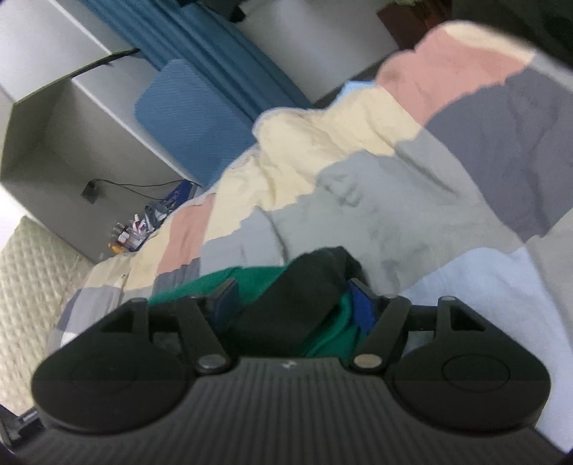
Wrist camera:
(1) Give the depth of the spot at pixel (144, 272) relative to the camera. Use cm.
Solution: 65.6 centimetres
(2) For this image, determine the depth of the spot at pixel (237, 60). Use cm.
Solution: 169.7 centimetres
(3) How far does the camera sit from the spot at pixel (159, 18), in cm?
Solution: 138.3 centimetres
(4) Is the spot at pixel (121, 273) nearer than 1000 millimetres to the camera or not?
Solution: yes
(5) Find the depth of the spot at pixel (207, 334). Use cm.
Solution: 6.8 centimetres
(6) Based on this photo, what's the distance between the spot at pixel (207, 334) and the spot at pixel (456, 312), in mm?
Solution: 81 millimetres
